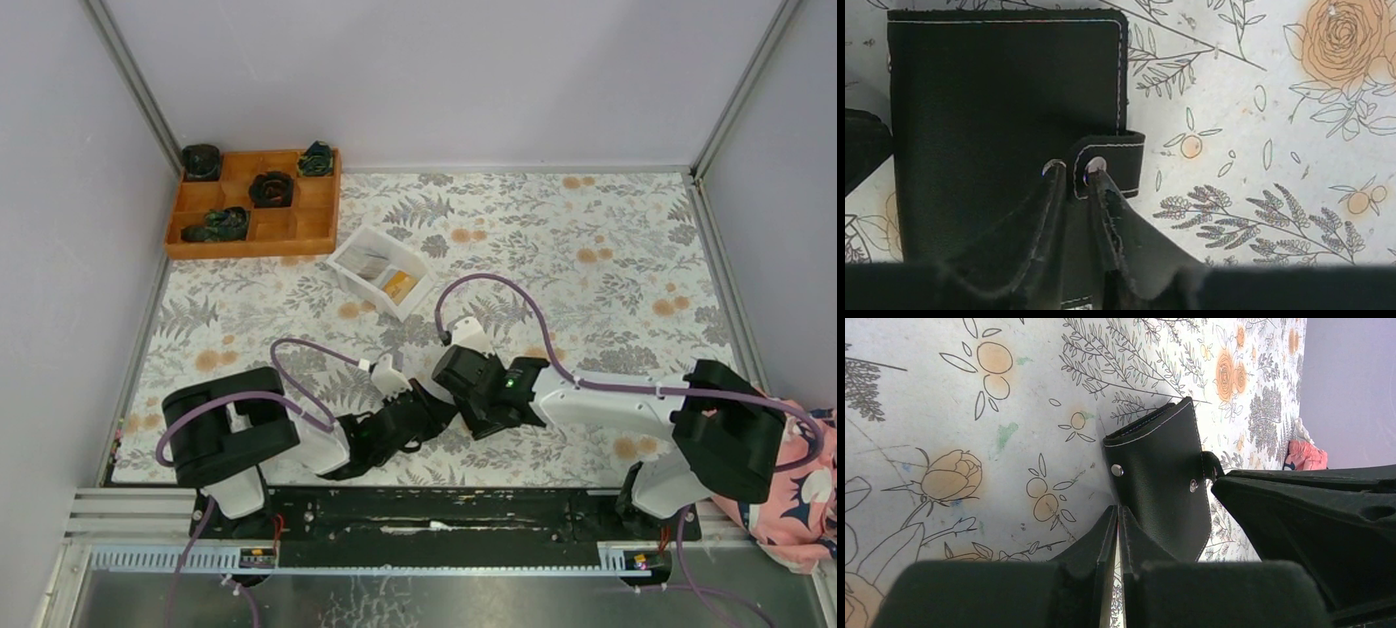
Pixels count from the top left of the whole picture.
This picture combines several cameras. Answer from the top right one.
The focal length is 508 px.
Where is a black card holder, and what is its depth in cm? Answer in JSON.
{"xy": [1000, 115], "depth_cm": 15.7}
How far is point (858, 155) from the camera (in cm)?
15.2
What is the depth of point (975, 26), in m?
0.149
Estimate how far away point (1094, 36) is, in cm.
15.8
